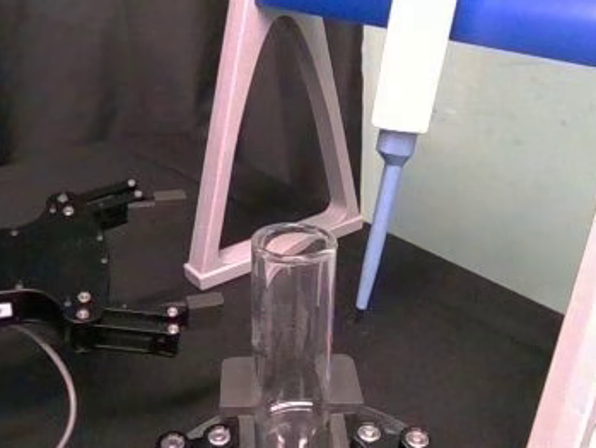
Input: What's the as-the-crow-flies distance from the surface at 197,339 to the surface at 504,137?
Options: 0.376 metres | 0.531 metres
Output: 0.531 metres
Input: Is the surface at 388,359 out past 1 metre from the camera?
Options: Yes | No
Output: No
Input: I want to know how far the surface at 388,359 is from the surface at 98,298.
Options: 0.977 metres | 0.211 metres | 2.101 metres | 0.454 metres
Output: 0.211 metres
